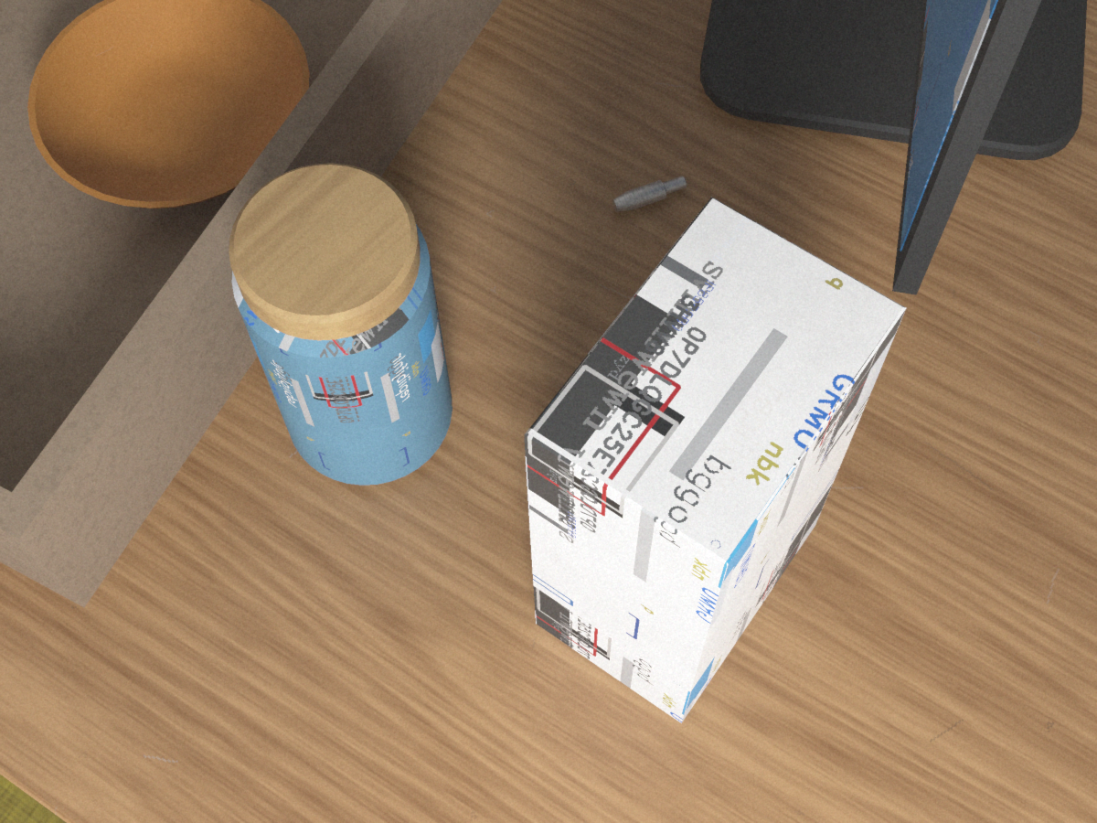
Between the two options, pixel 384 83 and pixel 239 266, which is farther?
pixel 384 83

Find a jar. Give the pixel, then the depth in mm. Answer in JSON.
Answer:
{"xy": [344, 320], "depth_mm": 473}

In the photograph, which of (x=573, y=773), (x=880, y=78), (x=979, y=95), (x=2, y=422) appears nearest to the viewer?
(x=979, y=95)

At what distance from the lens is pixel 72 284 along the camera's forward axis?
630 millimetres

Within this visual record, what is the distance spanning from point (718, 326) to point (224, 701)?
9.95 inches

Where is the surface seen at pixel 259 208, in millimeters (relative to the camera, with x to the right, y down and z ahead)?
(-95, -67, 489)

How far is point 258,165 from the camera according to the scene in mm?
568

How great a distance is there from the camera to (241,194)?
563 millimetres

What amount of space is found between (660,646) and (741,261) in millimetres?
134

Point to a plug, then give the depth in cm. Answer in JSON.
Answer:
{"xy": [647, 194], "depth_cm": 64.0}

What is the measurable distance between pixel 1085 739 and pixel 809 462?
0.653 feet

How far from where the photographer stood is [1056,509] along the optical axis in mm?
584

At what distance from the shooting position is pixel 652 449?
0.406 m

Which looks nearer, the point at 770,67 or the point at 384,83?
the point at 384,83

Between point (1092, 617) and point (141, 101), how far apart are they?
459 millimetres

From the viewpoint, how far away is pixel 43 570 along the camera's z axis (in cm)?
53.9

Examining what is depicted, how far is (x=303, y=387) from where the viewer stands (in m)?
0.511

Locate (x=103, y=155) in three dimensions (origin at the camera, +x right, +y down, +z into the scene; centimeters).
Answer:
(-19.5, -11.2, 65.1)

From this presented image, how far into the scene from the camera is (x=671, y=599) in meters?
0.442
